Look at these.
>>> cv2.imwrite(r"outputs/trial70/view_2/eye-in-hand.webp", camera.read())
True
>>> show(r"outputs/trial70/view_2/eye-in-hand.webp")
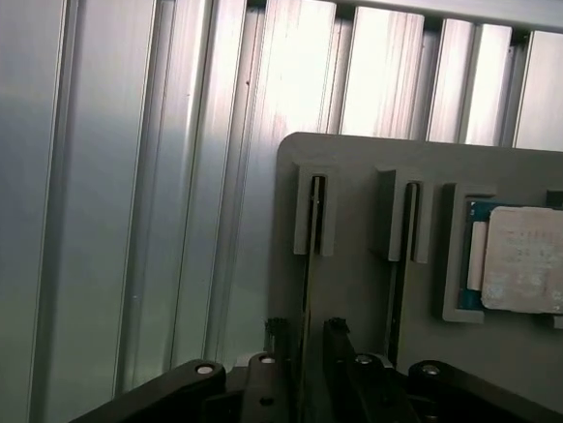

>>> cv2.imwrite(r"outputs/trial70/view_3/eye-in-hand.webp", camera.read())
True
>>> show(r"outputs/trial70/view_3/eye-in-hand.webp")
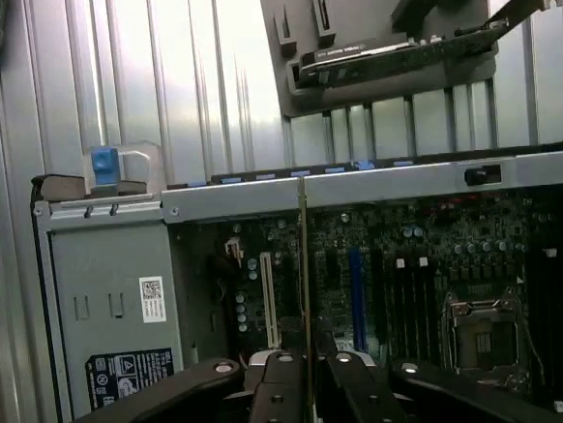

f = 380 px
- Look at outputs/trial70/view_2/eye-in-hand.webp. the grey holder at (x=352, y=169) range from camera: 166 mm
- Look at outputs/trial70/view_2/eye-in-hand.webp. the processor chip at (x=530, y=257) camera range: 153 mm
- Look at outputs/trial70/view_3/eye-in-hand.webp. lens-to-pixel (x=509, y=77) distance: 364 mm
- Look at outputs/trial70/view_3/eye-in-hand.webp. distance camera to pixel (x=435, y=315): 355 mm
